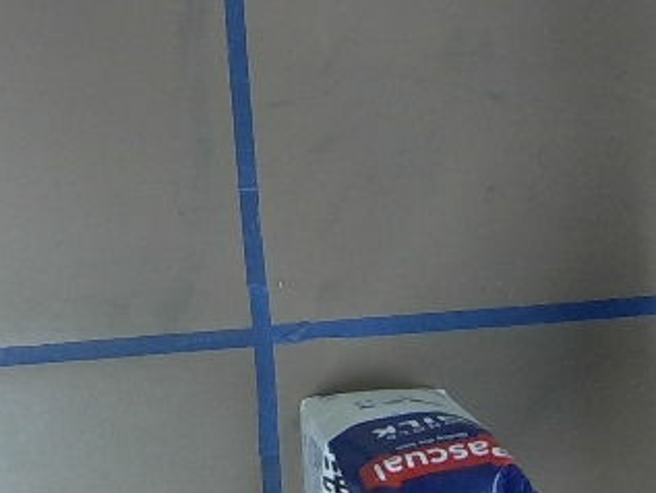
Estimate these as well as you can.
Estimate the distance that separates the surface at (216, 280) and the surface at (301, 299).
about 4.5 centimetres
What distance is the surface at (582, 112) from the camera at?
about 51.3 centimetres
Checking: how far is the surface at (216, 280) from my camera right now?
about 49.7 centimetres
